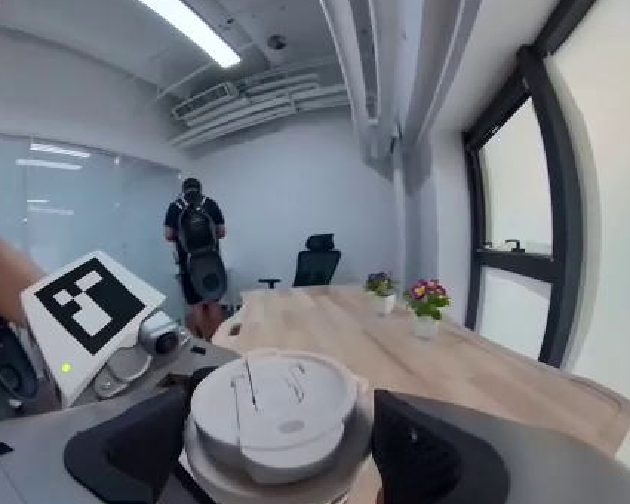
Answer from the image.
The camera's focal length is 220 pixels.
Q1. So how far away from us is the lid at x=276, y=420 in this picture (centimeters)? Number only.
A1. 7

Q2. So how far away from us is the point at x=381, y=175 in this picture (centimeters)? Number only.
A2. 290

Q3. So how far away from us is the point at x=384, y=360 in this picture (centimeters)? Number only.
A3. 45

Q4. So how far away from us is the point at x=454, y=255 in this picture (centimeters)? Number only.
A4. 161

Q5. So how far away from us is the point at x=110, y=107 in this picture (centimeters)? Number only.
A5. 199

